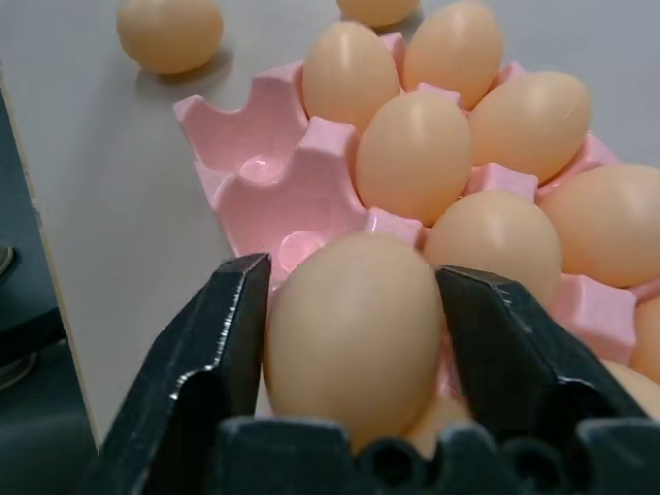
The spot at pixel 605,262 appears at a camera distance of 12.2 cm.
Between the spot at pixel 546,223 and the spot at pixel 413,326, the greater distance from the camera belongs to the spot at pixel 546,223.
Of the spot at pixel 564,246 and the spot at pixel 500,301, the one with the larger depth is the spot at pixel 564,246.
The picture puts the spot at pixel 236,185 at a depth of 13.9 cm.
